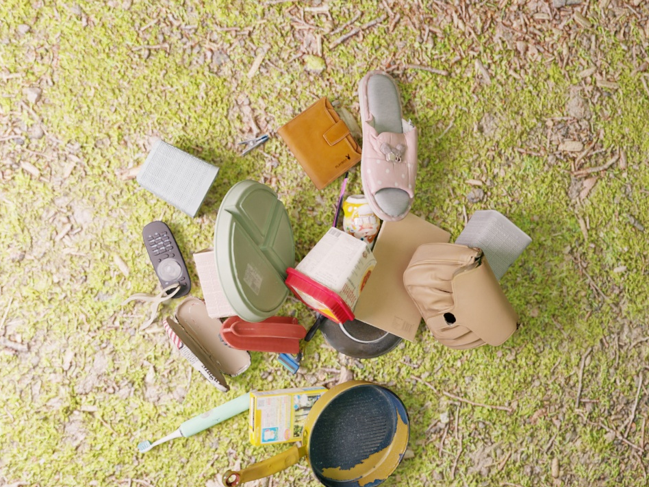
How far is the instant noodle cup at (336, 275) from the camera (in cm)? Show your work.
Opposite edges: (350, 234), (312, 309)
True size across the view: about 13.8 cm
Size in pixels = sqrt((350 - 312)^2 + (309 - 234)^2) = 84 px
Focal length: about 630 px
Distance from the camera = focal length * true size / size in pixels = 630 * 13.8 / 84 = 103.5 cm
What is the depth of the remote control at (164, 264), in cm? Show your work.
Opposite edges: (152, 222), (182, 296)
True size across the view: about 13.6 cm
Size in pixels = sqrt((182 - 152)^2 + (296 - 222)^2) = 80 px
Distance from the camera = focal length * true size / size in pixels = 630 * 13.6 / 80 = 107.1 cm
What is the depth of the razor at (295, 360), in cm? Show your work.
Opposite edges: (320, 314), (289, 371)
True size across the view: about 11.3 cm
Size in pixels = sqrt((320 - 289)^2 + (371 - 314)^2) = 65 px
Distance from the camera = focal length * true size / size in pixels = 630 * 11.3 / 65 = 109.5 cm
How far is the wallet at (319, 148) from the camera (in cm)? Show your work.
Opposite edges: (300, 113), (344, 173)
True size across the view: about 13.0 cm
Size in pixels = sqrt((344 - 300)^2 + (173 - 113)^2) = 74 px
Distance from the camera = focal length * true size / size in pixels = 630 * 13.0 / 74 = 110.7 cm
